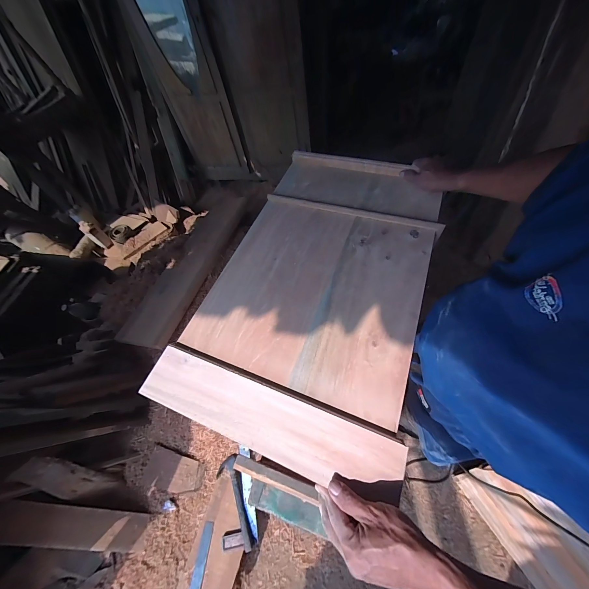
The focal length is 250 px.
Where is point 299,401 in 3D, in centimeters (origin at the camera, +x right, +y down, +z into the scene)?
(0.8, 16.2, 38.4)

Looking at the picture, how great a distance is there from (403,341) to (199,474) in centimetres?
114.1

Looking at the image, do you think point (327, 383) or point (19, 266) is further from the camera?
point (19, 266)

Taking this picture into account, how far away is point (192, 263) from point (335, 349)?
1102mm

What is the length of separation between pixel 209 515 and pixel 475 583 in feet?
3.403

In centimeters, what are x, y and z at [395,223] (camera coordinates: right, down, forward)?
(22.4, -15.8, 56.0)

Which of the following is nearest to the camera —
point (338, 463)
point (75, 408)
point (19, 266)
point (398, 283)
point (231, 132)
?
point (338, 463)

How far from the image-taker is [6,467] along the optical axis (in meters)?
0.798

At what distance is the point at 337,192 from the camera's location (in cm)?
64.4

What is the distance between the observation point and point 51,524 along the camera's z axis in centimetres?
91.1

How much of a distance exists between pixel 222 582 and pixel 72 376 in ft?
2.951

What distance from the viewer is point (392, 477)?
0.326m

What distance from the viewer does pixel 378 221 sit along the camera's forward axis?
567 millimetres

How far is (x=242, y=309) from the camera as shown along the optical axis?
1.619 feet

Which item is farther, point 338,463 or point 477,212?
point 477,212

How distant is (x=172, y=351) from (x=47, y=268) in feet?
6.066

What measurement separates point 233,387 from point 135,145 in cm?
255.0

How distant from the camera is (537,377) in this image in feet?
0.706

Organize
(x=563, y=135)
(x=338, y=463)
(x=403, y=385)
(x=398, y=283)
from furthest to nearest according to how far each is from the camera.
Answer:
(x=563, y=135) → (x=398, y=283) → (x=403, y=385) → (x=338, y=463)

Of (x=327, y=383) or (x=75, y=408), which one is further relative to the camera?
(x=75, y=408)

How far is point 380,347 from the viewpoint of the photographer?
16.74 inches

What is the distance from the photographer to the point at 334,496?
0.312 meters

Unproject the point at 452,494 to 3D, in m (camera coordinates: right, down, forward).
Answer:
(0.663, 0.839, 1.057)
